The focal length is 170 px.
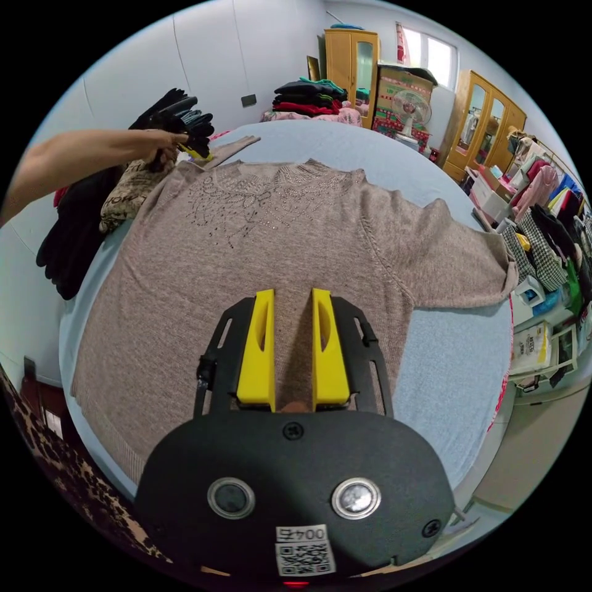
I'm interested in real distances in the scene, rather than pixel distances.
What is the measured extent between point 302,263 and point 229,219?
0.410 ft

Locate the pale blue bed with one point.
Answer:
[456, 370]

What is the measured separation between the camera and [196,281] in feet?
0.563

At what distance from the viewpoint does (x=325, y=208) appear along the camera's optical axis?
19.6cm

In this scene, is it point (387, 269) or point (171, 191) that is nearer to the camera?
point (387, 269)

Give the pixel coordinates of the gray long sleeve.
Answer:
[259,246]

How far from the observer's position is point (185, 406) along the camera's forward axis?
0.405ft

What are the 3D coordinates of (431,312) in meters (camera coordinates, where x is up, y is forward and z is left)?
(-0.011, 0.140, -0.134)

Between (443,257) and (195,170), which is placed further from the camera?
(195,170)

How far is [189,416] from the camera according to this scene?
12.0cm

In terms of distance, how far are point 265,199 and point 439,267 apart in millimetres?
239

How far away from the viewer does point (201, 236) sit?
0.198m

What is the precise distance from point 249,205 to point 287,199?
0.054m

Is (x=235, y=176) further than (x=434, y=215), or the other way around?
(x=235, y=176)

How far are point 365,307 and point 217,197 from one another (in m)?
0.269

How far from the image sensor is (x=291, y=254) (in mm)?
172

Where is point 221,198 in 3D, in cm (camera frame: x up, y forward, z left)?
(16.4, 22.9, 12.0)

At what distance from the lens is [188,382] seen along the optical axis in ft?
0.433

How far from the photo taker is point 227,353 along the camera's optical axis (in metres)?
0.075
